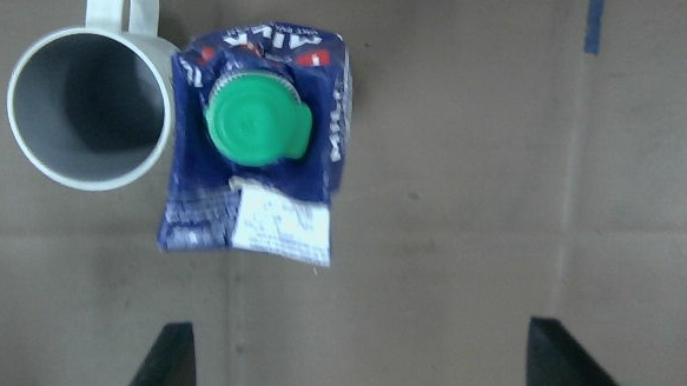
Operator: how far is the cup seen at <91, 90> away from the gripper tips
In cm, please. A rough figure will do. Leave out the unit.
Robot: 25
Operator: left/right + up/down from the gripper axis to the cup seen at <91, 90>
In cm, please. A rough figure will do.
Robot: left by 16 and up by 7
